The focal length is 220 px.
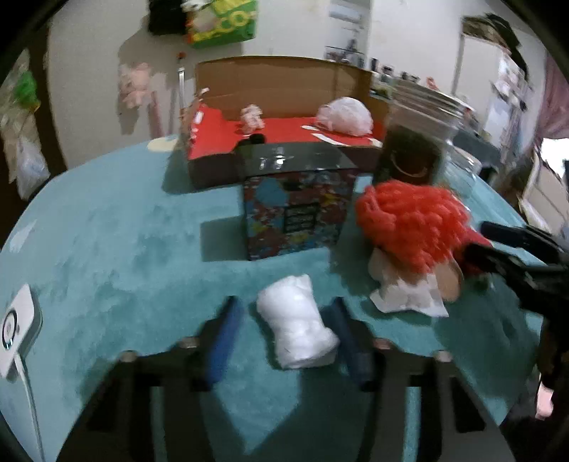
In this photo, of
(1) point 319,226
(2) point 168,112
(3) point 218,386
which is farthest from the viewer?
(2) point 168,112

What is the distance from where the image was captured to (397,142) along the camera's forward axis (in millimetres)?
132

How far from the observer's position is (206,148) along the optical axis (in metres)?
0.227

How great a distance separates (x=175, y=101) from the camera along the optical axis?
0.885m

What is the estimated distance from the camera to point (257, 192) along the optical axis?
106 mm

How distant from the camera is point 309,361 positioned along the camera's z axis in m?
0.093

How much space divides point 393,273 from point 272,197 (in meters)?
0.087

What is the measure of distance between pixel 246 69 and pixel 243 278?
388 mm

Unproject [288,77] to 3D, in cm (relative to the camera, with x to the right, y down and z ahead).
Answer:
(0.6, -33.1, 33.2)

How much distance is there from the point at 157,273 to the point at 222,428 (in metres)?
0.107

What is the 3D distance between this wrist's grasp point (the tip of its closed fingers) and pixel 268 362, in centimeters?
4.0

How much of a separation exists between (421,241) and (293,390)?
0.102m

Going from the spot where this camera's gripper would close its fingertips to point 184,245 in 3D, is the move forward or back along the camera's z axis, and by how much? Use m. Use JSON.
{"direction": "forward", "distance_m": 0.020}

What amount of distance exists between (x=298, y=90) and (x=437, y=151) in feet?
1.160

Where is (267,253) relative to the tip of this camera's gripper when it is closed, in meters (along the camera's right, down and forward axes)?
(-0.011, -0.030, 0.014)

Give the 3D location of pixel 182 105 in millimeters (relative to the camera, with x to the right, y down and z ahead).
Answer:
(-517, -717, 843)

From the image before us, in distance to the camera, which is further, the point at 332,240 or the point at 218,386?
the point at 332,240

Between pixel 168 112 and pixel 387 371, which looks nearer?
pixel 387 371

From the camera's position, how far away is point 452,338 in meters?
0.107

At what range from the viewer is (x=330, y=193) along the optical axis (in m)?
0.122

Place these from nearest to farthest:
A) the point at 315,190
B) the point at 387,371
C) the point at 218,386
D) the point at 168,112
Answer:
the point at 387,371 < the point at 218,386 < the point at 315,190 < the point at 168,112

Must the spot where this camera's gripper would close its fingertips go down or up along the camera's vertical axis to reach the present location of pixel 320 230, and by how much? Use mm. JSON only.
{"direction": "up", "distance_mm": 46}

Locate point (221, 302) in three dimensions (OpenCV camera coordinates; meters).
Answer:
(-0.038, 0.033, 0.122)

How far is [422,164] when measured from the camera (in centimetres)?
12.7

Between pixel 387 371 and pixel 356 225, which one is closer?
pixel 387 371

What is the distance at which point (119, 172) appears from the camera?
0.786ft

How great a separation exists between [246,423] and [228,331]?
0.048 metres
